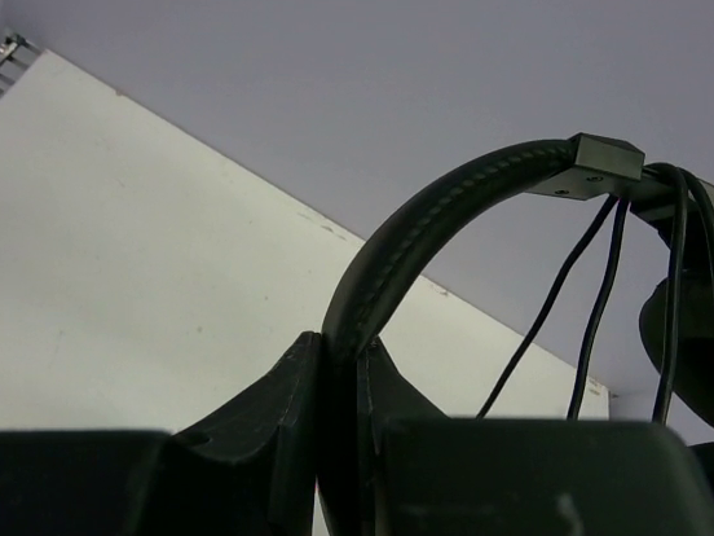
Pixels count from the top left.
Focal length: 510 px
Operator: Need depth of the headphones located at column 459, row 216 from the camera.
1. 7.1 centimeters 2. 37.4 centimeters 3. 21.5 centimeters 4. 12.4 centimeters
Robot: 4.
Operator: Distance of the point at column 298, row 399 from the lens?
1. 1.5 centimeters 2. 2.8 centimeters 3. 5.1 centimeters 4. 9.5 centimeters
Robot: 4.
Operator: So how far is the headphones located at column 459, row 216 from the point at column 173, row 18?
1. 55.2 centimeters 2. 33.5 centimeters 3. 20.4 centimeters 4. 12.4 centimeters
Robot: 1.
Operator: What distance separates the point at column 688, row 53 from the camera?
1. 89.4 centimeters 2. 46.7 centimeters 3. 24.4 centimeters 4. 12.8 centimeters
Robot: 2.
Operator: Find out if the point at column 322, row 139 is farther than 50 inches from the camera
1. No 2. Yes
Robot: 1.
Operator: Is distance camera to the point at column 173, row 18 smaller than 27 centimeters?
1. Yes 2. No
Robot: 2.
